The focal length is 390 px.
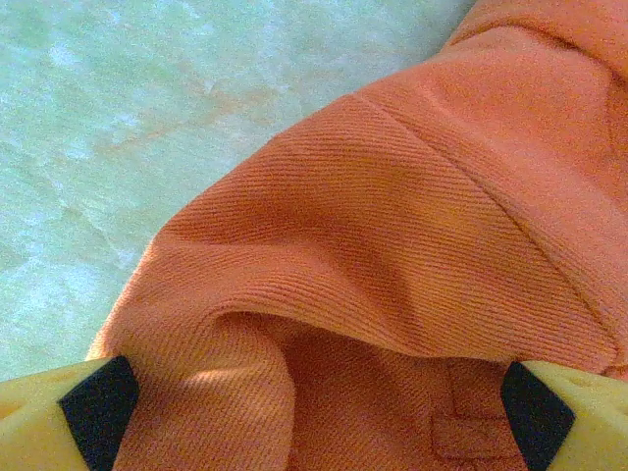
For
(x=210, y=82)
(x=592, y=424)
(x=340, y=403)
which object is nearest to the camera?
(x=592, y=424)

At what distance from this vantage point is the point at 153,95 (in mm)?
154

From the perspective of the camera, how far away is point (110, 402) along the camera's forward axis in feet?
0.280

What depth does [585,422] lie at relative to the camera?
0.231 feet

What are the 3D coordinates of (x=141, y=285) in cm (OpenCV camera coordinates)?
(-4.3, 1.2, 9.6)

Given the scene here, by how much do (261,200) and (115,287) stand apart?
0.080m

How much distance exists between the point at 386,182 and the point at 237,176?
1.54 inches

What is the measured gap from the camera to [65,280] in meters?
0.140

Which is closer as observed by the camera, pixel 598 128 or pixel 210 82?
pixel 598 128

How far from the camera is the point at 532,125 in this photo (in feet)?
0.409

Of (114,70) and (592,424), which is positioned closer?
(592,424)

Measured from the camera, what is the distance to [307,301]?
3.56 inches

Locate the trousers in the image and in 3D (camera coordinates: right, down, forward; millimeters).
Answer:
(392,216), at (20, -5, 100)

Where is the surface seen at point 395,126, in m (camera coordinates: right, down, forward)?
(0.021, -0.028, 0.099)

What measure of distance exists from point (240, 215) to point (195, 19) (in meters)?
0.109

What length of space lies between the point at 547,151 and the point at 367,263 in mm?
73

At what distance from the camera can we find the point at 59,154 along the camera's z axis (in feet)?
0.471

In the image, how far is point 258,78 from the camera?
6.54 inches
